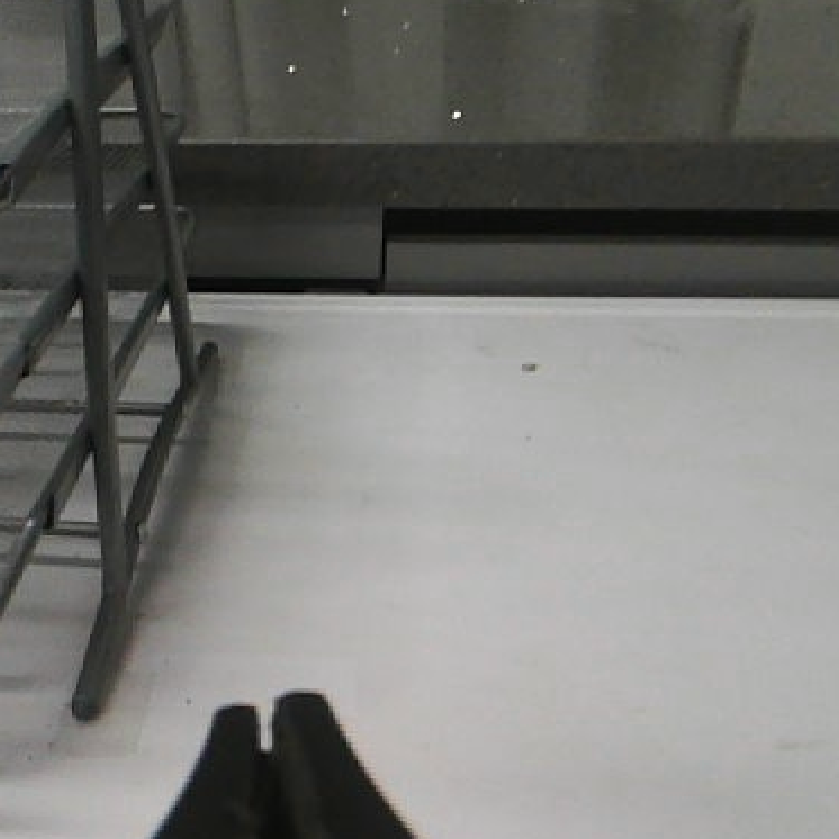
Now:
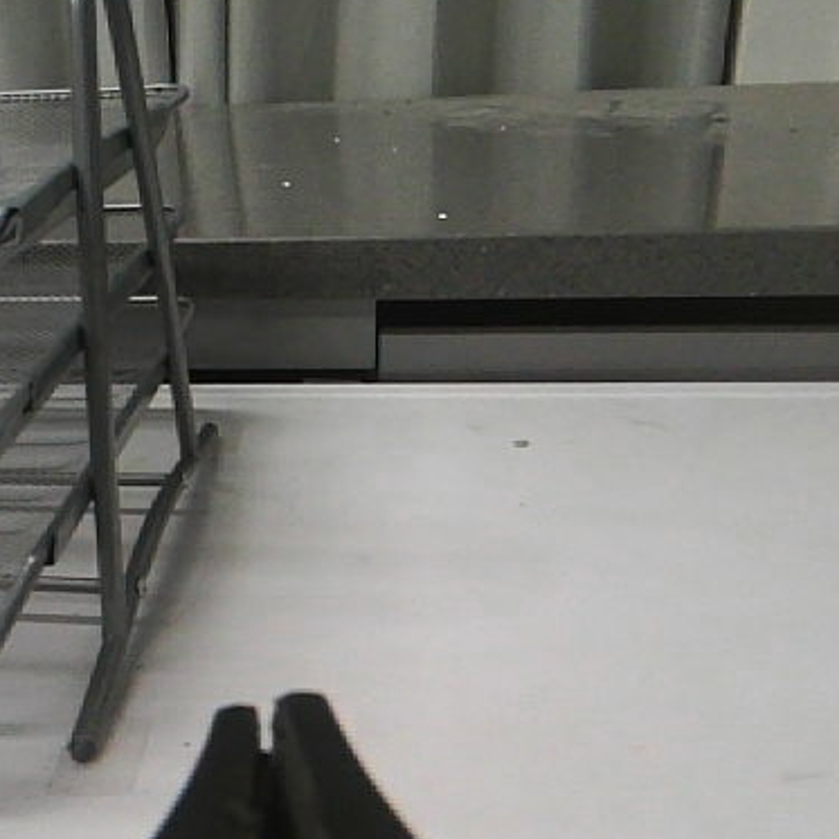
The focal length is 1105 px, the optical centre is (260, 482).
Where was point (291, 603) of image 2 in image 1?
[293, 546]
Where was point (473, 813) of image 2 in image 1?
[473, 780]
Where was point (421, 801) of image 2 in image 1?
[422, 767]
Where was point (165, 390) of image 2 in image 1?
[166, 311]
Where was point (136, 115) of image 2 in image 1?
[133, 25]
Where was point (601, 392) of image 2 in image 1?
[614, 308]
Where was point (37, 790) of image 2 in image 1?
[40, 749]
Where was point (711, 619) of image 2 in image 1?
[717, 570]
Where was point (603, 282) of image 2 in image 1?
[622, 193]
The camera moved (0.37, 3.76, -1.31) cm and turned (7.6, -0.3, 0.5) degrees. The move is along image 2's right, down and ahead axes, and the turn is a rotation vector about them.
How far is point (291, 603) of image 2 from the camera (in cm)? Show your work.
Same point in image 1: (293, 546)
Lens distortion: small
Corrected for the turn = (293, 546) rotated by (-7.6, 0.3, -0.5) degrees = (301, 695)
Parallax in y = 695 - 603 = 92 px
Pixels from centre = 695 - 482 = 213 px
Depth = (focal length * move down - pixels from centre * move ahead) / parallax = (1105 * 3.76 - 213 * (-1.31)) / 92 = (4154.8 - (-279.03)) / 92 = 4433.83 / 92 = 48.2 cm
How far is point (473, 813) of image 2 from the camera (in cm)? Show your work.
Same point in image 1: (473, 780)
Lens distortion: small
Corrected for the turn = (473, 780) rotated by (-7.6, 0.3, -0.5) degrees = (492, 942)
Parallax in y = 942 - 813 = 129 px
Pixels from centre = 942 - 482 = 460 px
Depth = (focal length * move down - pixels from centre * move ahead) / parallax = (1105 * 3.76 - 460 * (-1.31)) / 129 = (4154.8 - (-602.6)) / 129 = 4757.4 / 129 = 36.9 cm
